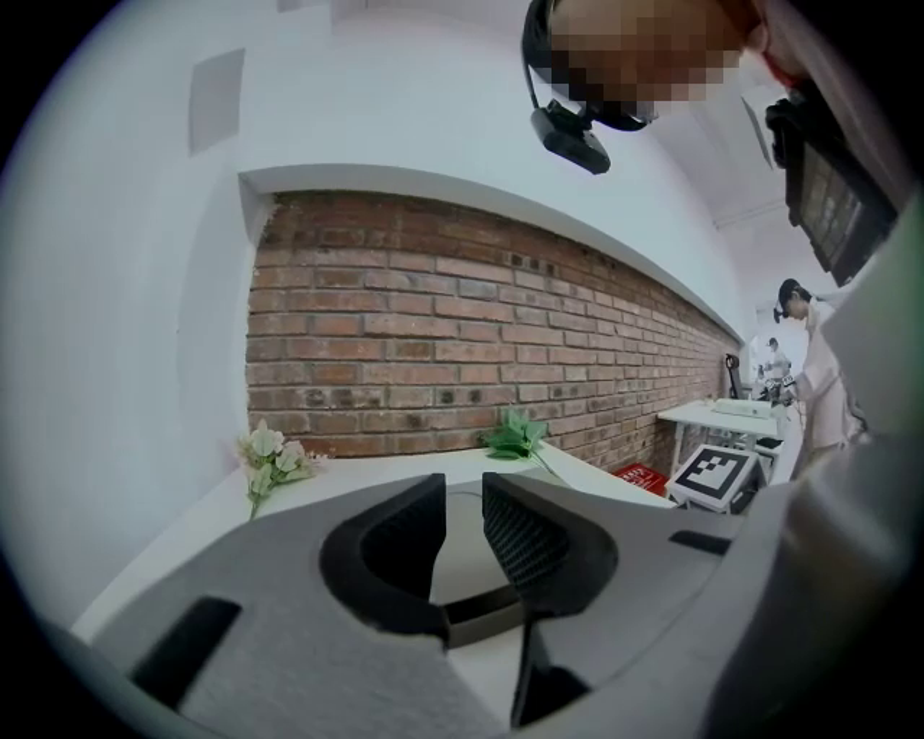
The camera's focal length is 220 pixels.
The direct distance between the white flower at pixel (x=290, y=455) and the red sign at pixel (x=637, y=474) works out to 47.2 inches.
